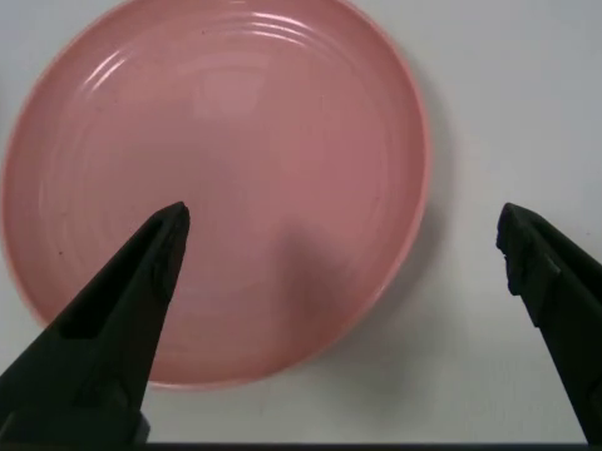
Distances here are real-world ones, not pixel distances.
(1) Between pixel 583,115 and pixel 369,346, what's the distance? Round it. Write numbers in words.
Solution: Thirteen centimetres.
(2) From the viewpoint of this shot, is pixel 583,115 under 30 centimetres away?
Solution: Yes.
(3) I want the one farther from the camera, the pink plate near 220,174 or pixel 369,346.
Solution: The pink plate near 220,174.
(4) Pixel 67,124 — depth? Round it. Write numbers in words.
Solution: Twenty centimetres.
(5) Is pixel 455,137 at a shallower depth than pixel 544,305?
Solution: No.
